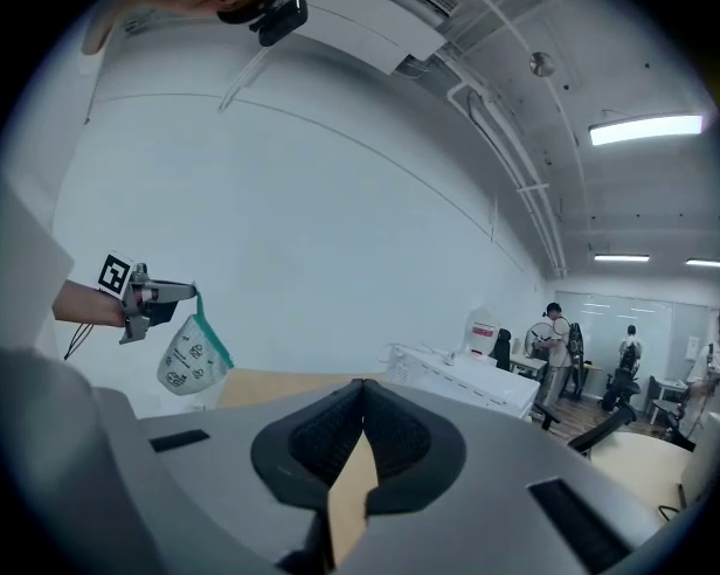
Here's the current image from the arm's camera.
(1) The point at (409, 238) — depth? Round it. Write numbers in words.
Solution: one hundred nineteen centimetres
(2) Estimate the camera's range to the point at (261, 307). Round it. Write numbers in words.
Solution: eighty centimetres
(3) What distance separates the point at (288, 316) from the camera? Round it. Write numbers in words.
Solution: eighty-six centimetres
